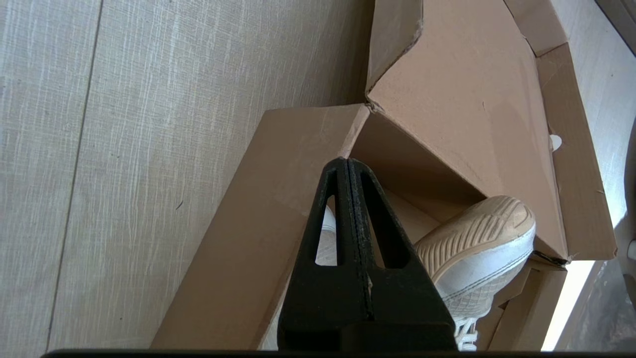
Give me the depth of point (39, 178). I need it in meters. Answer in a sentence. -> Along the camera's viewing axis, point (39, 178) is 0.183m out.
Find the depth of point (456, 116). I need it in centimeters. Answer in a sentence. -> The camera is separated from point (456, 116) by 21.7cm.
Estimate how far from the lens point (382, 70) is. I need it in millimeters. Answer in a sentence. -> From where the picture was taken, point (382, 70) is about 168mm away.
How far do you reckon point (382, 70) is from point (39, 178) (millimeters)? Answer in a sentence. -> The vector from point (382, 70) to point (39, 178) has a length of 201mm.
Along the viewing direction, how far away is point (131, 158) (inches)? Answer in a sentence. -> The distance between the lens and point (131, 158) is 8.1in.
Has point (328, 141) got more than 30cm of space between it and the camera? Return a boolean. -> False
